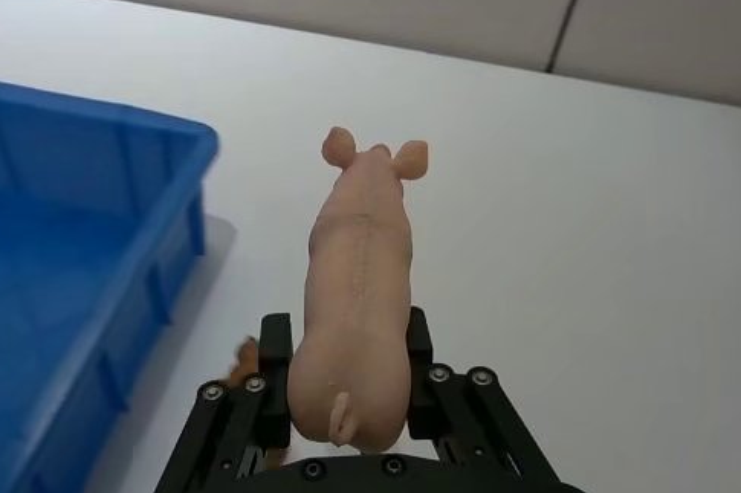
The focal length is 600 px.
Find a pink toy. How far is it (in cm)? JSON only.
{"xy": [350, 367], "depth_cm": 13.9}
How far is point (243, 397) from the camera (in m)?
0.14
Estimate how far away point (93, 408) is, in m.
0.23
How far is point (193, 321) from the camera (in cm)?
30.2
